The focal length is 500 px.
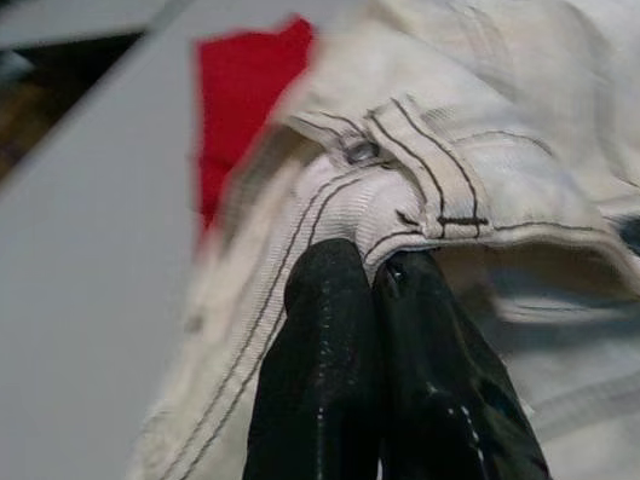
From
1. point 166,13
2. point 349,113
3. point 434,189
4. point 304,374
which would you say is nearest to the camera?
point 304,374

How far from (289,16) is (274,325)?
1.225 feet

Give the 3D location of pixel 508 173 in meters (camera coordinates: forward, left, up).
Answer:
(0.093, -0.036, 0.013)

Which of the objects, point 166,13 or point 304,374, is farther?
point 166,13

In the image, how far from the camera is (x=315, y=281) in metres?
0.075

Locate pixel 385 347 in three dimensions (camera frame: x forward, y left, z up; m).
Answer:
(0.068, -0.009, -0.015)

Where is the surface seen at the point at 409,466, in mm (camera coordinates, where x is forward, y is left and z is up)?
(61, -11, -28)

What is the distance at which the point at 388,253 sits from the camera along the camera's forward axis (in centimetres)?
8.0

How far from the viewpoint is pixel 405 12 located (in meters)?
0.185

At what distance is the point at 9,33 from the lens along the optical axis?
2.787ft

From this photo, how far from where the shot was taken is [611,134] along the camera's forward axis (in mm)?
149

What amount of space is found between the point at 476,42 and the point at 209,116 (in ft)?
0.839

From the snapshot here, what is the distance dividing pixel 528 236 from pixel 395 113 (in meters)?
0.046

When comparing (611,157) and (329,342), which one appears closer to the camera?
(329,342)

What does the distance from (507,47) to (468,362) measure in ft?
0.415

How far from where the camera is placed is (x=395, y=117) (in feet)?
0.375

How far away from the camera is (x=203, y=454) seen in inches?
4.42

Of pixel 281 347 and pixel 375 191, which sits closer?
pixel 281 347

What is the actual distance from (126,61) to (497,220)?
546 millimetres

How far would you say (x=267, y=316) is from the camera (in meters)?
0.114

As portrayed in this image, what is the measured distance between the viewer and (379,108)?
0.121 m

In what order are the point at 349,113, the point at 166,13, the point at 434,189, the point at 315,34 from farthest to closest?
the point at 166,13 → the point at 315,34 → the point at 349,113 → the point at 434,189

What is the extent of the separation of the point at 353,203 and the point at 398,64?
0.056m
